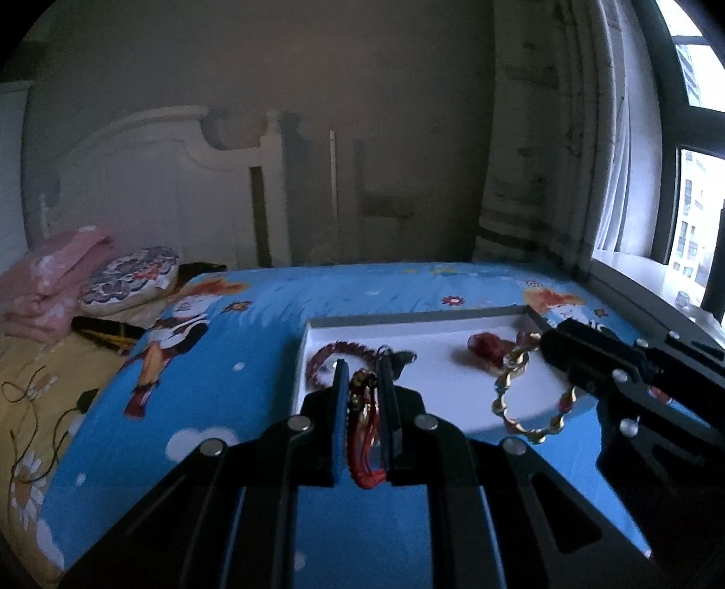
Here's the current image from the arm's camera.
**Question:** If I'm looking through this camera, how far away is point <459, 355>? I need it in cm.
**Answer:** I'd say 30.8 centimetres.

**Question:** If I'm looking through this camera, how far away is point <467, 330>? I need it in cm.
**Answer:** I'd say 34.7 centimetres.

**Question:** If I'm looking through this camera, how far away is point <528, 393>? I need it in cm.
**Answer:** I'd say 24.6 centimetres.

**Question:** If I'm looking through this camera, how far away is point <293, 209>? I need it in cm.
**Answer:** I'd say 96.0 centimetres.

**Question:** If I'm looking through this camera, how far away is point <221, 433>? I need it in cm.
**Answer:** I'd say 21.0 centimetres.

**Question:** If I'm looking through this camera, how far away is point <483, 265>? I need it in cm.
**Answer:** I'd say 58.1 centimetres.

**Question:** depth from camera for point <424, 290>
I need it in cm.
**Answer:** 46.9 centimetres or so.

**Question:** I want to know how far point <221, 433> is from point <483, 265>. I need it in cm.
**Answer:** Approximately 56.7 centimetres.

